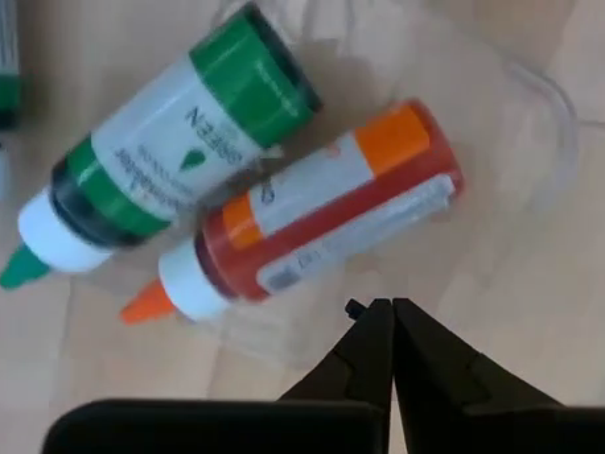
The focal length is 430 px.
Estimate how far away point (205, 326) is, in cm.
17.9
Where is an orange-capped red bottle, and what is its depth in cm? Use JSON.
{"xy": [320, 210], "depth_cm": 12.5}
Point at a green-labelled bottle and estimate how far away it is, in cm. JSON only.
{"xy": [173, 132], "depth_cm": 11.8}
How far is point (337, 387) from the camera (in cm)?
6.2
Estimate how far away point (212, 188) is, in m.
0.129
